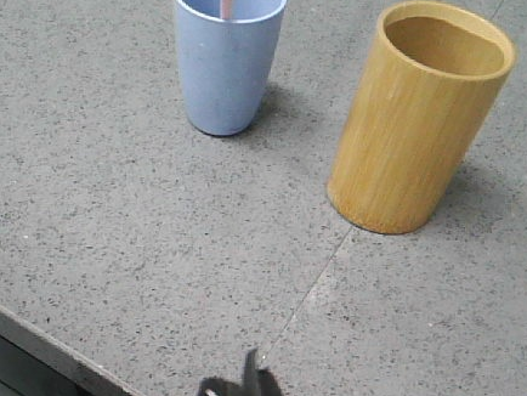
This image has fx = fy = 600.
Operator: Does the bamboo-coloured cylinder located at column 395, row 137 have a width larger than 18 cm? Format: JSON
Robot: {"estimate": false}
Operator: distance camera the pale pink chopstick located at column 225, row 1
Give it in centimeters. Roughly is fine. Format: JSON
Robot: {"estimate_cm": 37}
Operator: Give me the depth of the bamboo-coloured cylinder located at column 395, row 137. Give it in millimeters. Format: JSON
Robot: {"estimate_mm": 362}
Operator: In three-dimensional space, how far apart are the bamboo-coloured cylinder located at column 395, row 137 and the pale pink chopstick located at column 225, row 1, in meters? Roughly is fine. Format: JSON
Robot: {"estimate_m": 0.13}
